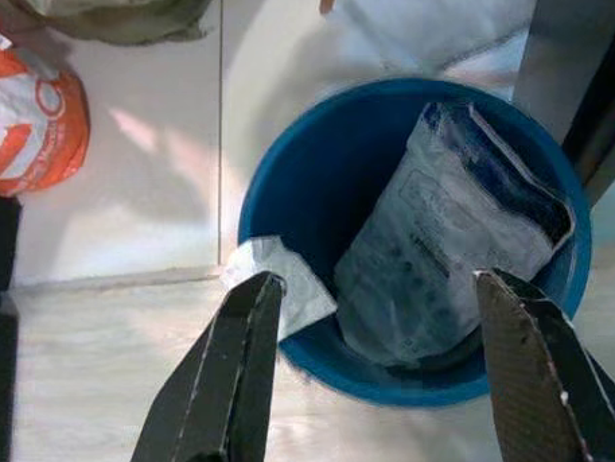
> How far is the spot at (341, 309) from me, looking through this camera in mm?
Close to 732 mm.
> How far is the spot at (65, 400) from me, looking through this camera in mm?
Close to 814 mm.
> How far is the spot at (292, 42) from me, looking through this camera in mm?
Close to 907 mm.
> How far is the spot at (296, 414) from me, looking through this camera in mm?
Close to 719 mm.
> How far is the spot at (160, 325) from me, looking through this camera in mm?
Close to 813 mm.
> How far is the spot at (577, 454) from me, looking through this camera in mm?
Close to 63 mm.
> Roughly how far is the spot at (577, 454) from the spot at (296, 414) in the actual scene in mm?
Roughly 692 mm.
